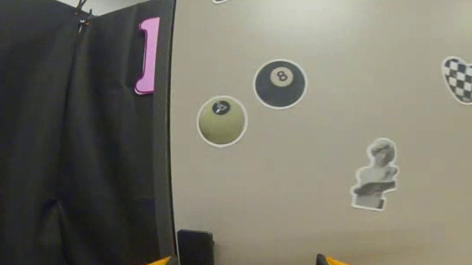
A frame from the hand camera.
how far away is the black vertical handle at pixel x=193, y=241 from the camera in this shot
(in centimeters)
20.9 centimeters
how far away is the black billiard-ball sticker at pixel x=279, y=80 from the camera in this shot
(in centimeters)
21.7 centimeters
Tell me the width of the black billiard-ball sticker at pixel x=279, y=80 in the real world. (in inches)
1.6 inches
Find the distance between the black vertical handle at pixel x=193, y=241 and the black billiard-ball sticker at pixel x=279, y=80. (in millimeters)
160 millimeters
